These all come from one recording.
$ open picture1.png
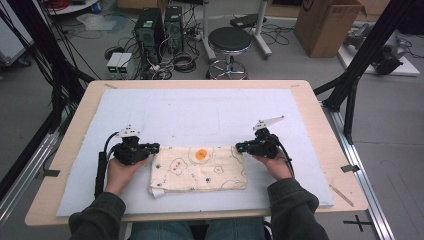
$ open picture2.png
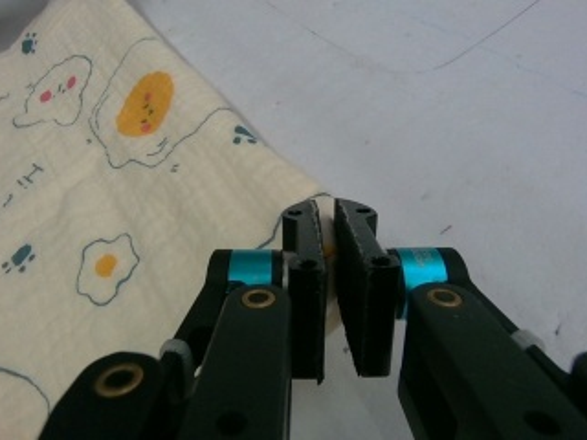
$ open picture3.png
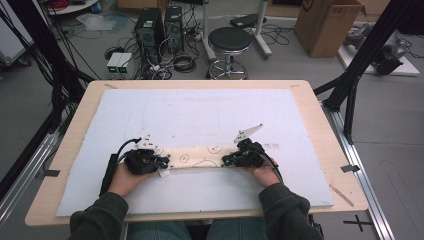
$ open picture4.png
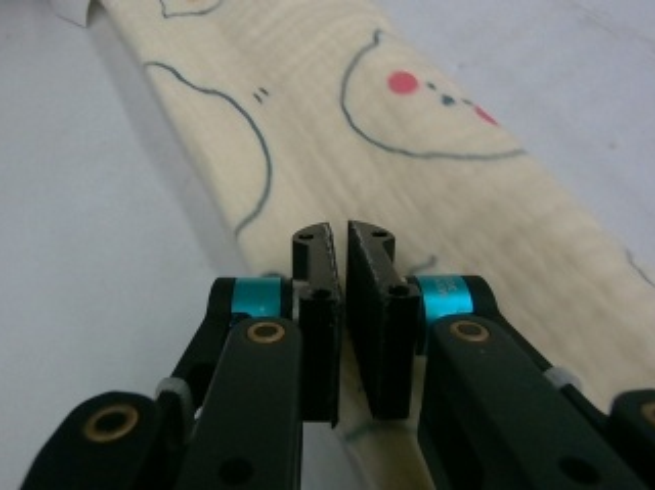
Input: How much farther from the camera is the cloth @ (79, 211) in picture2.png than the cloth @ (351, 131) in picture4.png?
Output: 5.5 centimeters
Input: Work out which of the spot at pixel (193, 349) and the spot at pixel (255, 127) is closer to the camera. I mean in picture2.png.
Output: the spot at pixel (193, 349)
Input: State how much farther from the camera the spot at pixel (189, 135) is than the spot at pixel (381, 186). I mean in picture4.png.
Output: 3.3 centimeters
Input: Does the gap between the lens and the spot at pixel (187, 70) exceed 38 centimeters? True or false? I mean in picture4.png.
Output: false
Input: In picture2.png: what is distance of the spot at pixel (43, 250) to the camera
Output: 17.6 centimeters
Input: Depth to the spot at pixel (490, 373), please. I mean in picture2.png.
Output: 5.2 centimeters
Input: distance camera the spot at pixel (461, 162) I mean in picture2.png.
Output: 14.7 centimeters
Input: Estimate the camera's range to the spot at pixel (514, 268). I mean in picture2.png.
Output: 12.3 centimeters
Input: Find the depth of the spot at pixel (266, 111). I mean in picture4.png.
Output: 14.3 centimeters
